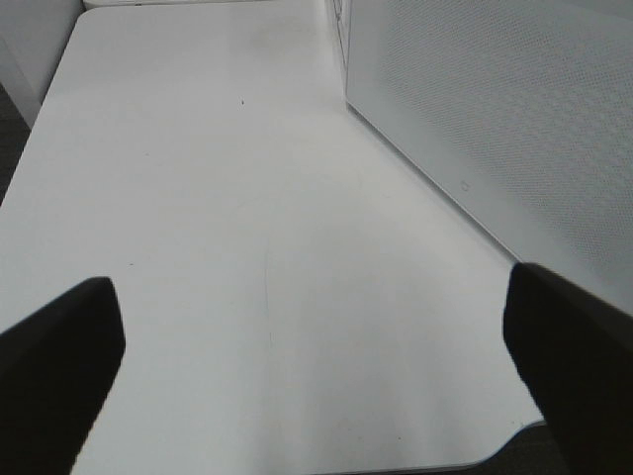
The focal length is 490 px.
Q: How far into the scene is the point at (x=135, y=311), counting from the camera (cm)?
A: Approx. 39.2 cm
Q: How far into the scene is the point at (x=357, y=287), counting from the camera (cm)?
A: Approx. 40.3 cm
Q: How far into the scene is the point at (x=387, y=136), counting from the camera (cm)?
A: Approx. 49.7 cm
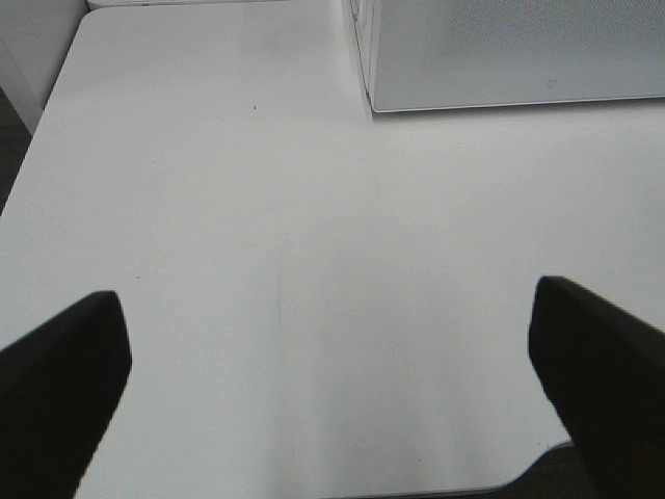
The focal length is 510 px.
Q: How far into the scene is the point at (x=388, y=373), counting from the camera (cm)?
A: Approx. 36.6 cm
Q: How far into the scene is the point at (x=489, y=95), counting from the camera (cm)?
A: Approx. 51.9 cm
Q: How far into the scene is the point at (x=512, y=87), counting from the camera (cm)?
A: Approx. 51.4 cm
